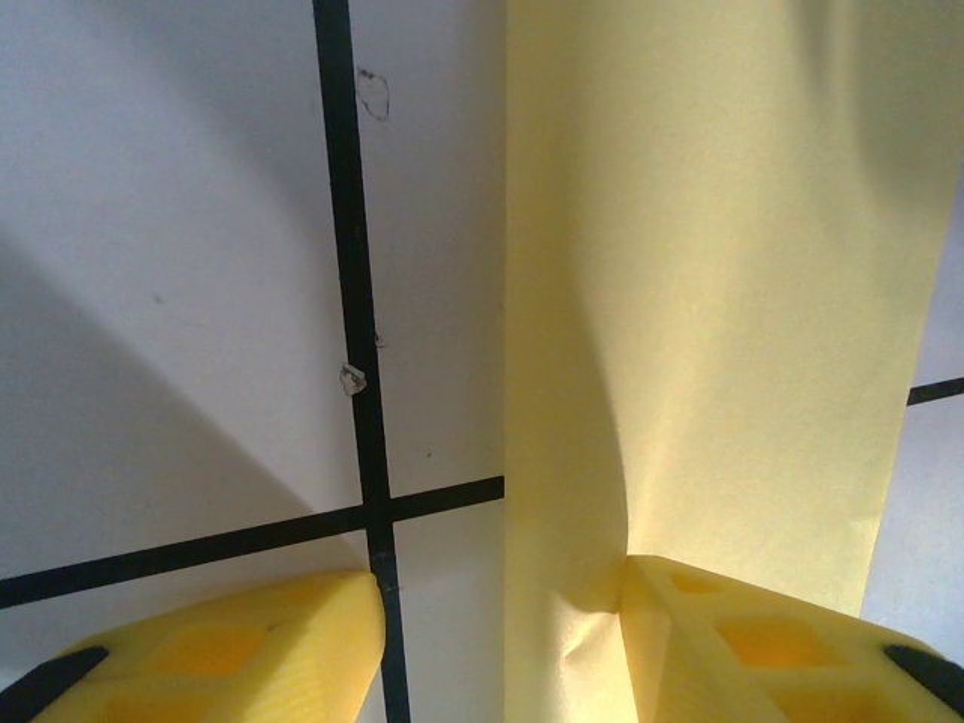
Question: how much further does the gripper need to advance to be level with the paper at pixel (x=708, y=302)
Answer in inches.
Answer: approx. 0.8 inches

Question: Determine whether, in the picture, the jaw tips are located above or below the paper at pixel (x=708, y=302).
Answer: below

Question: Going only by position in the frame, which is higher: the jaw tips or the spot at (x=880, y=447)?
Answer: the spot at (x=880, y=447)

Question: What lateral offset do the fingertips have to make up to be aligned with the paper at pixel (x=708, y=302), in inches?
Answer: 1.4 inches to the right

